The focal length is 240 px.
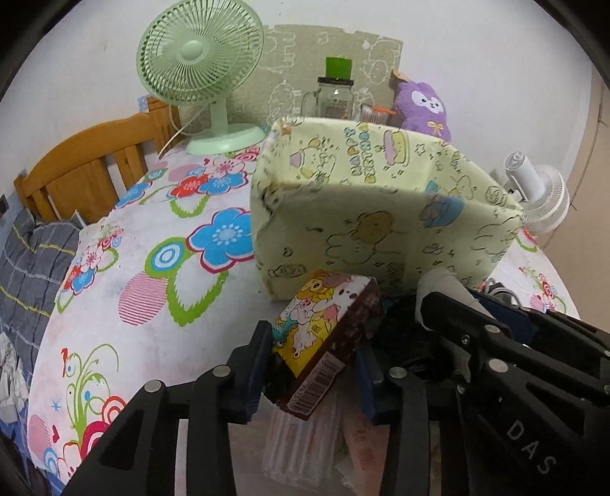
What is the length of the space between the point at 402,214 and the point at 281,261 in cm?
7.0

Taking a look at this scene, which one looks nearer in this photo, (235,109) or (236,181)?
(236,181)

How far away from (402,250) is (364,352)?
68 millimetres

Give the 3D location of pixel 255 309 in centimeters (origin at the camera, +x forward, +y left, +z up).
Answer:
(17.1, 3.9, -3.2)

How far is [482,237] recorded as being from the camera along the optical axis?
0.128 meters

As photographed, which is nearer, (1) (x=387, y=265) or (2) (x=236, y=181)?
(1) (x=387, y=265)

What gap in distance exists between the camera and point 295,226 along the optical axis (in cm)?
11.1

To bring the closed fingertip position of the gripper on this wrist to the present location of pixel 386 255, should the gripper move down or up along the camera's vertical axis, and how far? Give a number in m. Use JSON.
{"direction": "up", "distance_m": 0.042}

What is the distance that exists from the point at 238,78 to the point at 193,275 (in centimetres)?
32.3

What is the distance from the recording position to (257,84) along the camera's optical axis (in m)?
0.424

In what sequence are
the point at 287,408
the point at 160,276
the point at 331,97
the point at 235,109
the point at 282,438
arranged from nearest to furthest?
the point at 287,408, the point at 282,438, the point at 160,276, the point at 331,97, the point at 235,109

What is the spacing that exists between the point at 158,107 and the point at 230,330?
0.568 meters

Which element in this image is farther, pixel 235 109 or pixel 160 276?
pixel 235 109

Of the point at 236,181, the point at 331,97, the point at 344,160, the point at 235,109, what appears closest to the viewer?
the point at 344,160

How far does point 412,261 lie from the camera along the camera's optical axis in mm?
140

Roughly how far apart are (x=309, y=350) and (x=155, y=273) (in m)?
0.175

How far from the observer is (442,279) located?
0.384ft

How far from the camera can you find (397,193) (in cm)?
10.3

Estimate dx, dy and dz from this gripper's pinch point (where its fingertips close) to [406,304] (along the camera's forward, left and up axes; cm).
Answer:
(2.5, -7.1, 0.8)

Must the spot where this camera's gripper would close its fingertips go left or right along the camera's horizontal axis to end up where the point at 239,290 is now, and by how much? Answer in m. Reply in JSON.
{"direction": "left", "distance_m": 0.054}

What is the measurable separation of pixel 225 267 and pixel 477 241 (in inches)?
7.93

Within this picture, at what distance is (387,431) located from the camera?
0.096 metres

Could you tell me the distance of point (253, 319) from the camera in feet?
0.541

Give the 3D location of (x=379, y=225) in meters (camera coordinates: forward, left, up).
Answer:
(0.114, -0.036, 0.021)

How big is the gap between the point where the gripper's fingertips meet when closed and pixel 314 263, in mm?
37

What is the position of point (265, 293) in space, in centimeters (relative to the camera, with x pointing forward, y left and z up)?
(18.0, 3.3, -2.1)

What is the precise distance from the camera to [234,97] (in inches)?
17.37
